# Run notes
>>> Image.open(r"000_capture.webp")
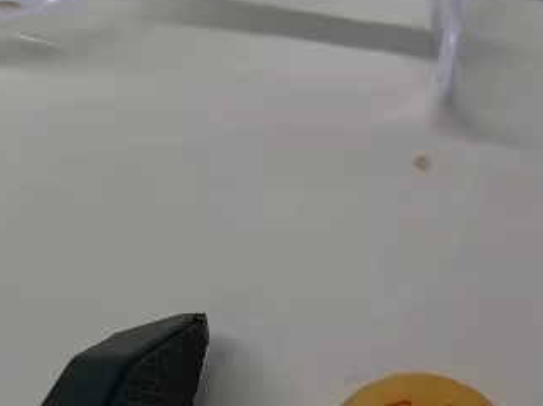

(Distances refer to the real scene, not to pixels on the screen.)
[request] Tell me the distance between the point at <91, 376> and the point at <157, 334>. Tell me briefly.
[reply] Close to 1.5 centimeters.
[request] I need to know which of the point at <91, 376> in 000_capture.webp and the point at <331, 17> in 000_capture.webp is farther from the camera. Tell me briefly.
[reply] Looks like the point at <331, 17> in 000_capture.webp.
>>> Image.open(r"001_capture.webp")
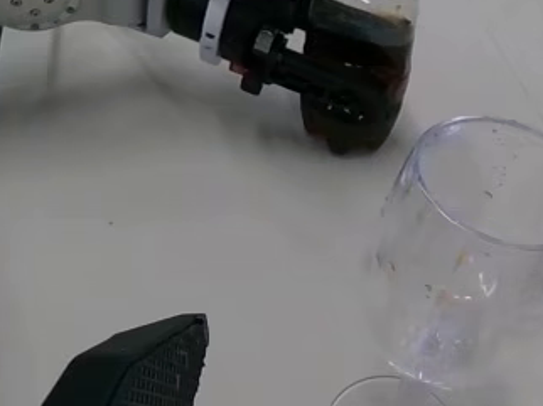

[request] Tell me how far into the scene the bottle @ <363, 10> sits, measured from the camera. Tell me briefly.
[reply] Around 38.6 centimeters.
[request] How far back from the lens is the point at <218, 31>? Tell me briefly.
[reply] About 39.3 centimeters from the camera.
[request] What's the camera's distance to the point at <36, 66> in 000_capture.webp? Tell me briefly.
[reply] Looks like 17.5 centimeters.
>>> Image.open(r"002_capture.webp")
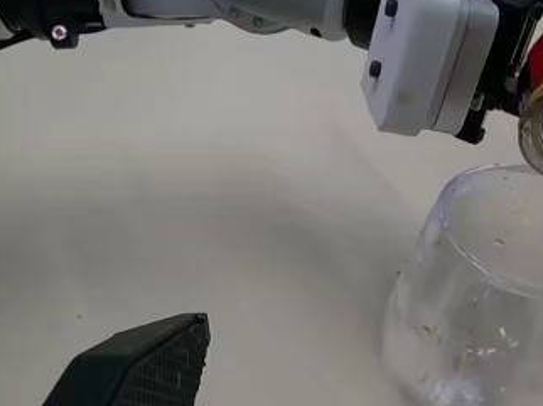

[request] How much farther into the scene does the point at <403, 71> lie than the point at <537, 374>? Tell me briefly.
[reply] That's about 3.2 centimeters.
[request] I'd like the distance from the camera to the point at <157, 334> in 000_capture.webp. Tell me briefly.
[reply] Looks like 8.6 centimeters.
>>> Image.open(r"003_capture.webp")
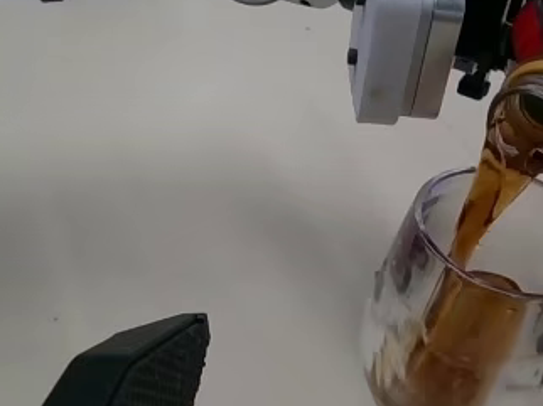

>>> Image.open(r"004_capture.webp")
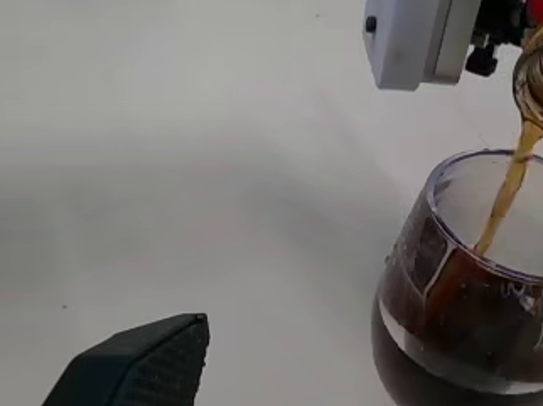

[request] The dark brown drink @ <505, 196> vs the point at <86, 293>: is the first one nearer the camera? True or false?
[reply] True
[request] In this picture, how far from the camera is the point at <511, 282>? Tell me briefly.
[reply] Maybe 16.7 centimeters.
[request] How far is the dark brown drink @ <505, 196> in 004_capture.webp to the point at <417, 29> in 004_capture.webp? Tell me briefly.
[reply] Around 5.8 centimeters, point to point.
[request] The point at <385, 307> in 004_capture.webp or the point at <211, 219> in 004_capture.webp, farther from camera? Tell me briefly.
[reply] The point at <211, 219> in 004_capture.webp, it's more distant.
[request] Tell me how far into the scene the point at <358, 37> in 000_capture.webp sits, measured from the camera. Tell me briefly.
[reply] 17.8 centimeters from the camera.
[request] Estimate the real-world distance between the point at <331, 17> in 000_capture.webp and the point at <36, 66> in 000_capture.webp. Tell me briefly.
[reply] Best guess: 7.6 centimeters.
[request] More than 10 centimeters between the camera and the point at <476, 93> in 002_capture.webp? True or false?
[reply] True
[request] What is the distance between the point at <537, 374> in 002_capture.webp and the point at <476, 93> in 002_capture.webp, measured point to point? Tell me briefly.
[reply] Approximately 9.6 centimeters.
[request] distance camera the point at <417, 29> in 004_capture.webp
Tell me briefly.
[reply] Roughly 20.4 centimeters from the viewpoint.
